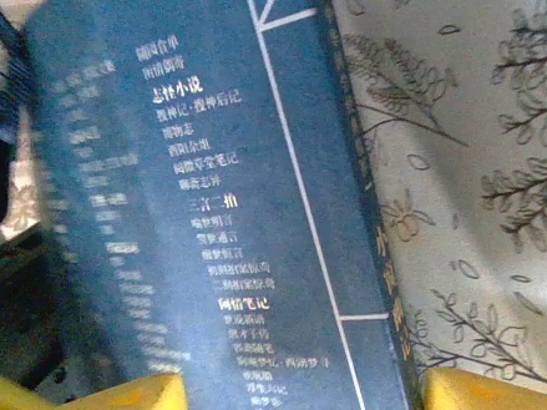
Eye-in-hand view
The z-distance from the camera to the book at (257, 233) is 9.1 cm.
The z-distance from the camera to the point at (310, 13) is 7.3 cm.
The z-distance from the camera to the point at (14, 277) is 16.2 cm.
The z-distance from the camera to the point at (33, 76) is 11.5 cm.
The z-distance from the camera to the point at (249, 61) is 8.1 cm.
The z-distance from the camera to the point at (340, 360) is 9.0 cm.
